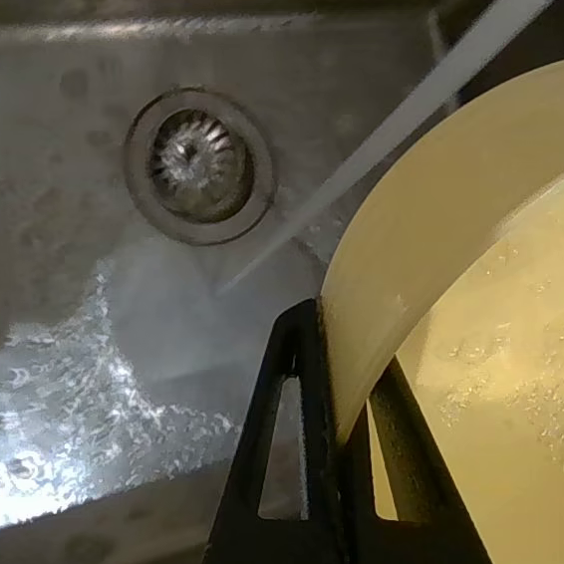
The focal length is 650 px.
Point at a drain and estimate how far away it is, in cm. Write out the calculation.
Location: (196, 152)
Edge pixels: (153, 102), (241, 233)
Span in the image = √((241 - 153)² + (233 - 102)²) = 158 px
True span ≈ 11.5 cm
Depth = focal length × true span / span in the image = 650 × 11.5 / 158 = 47.3 cm
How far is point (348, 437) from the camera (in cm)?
9.9
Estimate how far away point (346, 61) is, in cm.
52.5
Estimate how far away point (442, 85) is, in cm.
22.6
